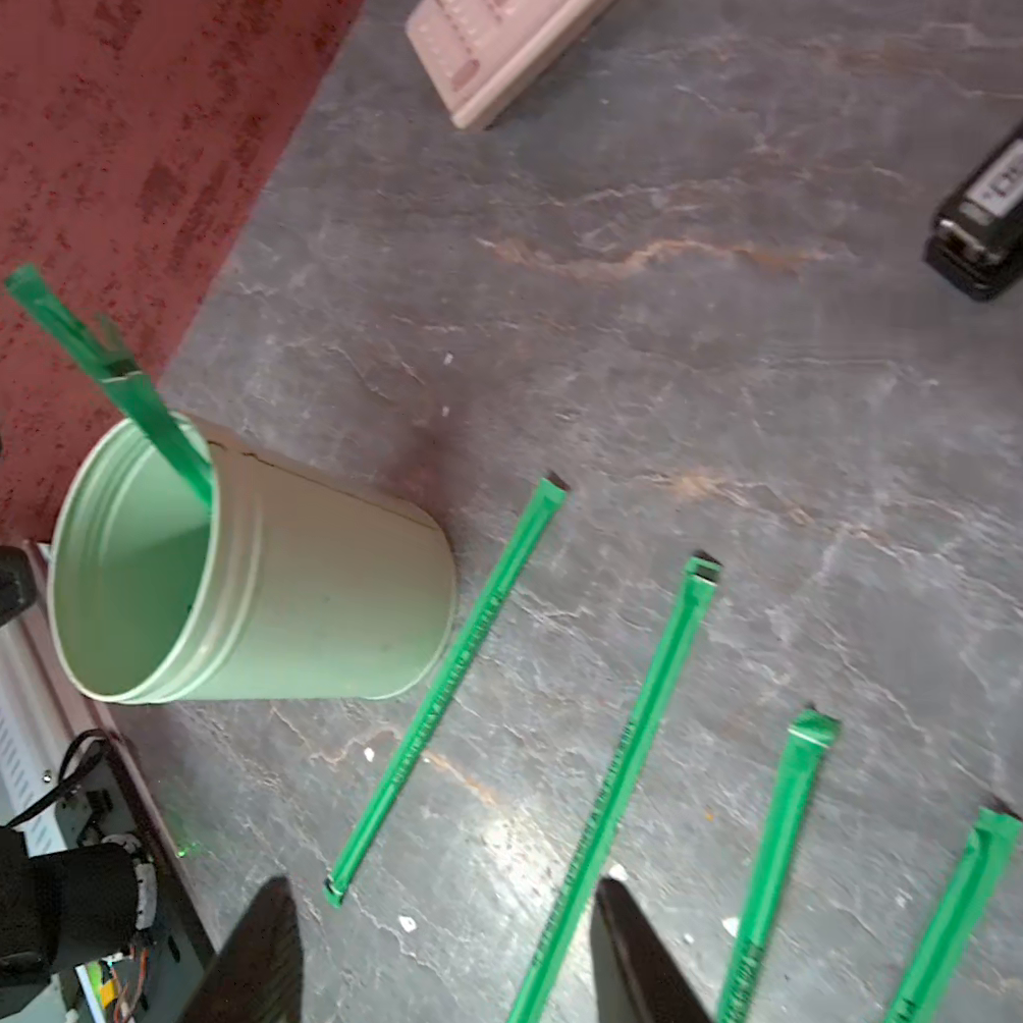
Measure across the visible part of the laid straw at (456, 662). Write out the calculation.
Physical size: about 23.8 cm
Endpoints: (328, 898), (556, 481)
Size in pixels = sqrt((556 - 328)^2 + (898 - 481)^2) = 475 px
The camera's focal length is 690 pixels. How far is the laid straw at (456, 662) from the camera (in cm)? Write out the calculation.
Depth = focal length * physical size / size in pixels = 690 * 23.8 / 475 = 34.6 cm
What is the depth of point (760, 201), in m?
0.312
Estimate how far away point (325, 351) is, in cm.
44.8
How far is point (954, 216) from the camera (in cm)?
24.2
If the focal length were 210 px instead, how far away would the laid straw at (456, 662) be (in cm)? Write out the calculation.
Depth = focal length * physical size / size in pixels = 210 * 23.8 / 475 = 10.5 cm
